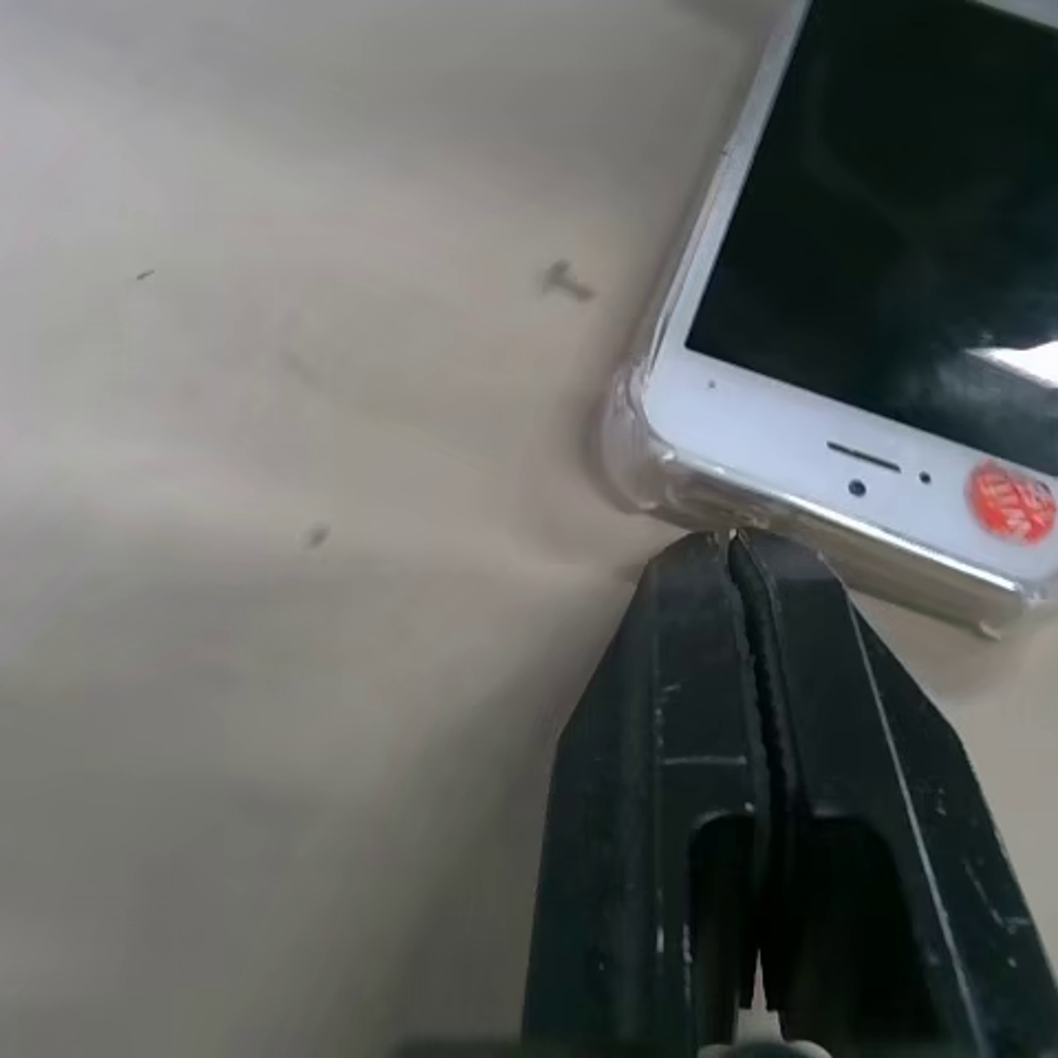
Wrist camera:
- In this image, is the red sticker at x=1012, y=501 narrower than 2.5 centimetres?
- Yes
